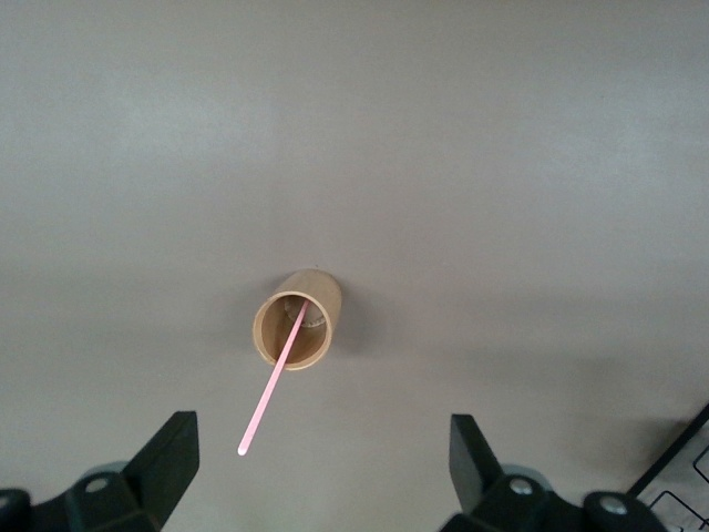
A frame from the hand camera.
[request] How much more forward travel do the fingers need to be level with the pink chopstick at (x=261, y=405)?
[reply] around 0.206 meters
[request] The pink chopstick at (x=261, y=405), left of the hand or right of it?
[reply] left
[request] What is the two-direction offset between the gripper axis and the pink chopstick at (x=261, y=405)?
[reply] left: 0.071 meters; down: 0.086 meters
